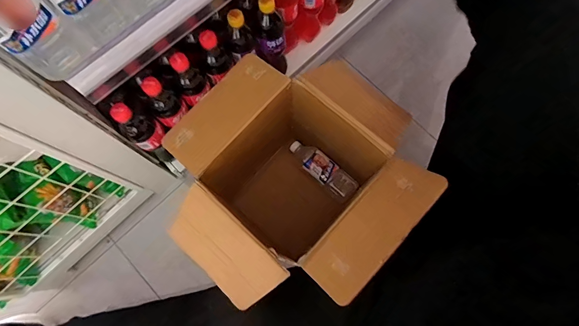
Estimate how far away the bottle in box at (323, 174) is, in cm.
87.7
